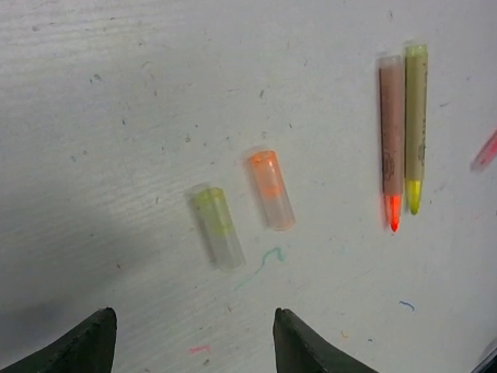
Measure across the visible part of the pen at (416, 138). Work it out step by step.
True span ≈ 10.4 cm
Opposite edges: (416, 45), (416, 213)
Span in pixels = 213 - 45 = 168 px
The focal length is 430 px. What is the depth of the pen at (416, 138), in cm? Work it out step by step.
Distance from the camera = focal length · true span / span in pixels = 430 · 10.4 / 168 = 26.6 cm
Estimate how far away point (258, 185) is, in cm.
20.9
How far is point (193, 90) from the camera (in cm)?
17.7
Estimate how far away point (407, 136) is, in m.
0.265
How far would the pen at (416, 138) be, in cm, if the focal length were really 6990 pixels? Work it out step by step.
Distance from the camera = focal length · true span / span in pixels = 6990 · 10.4 / 168 = 432.7 cm
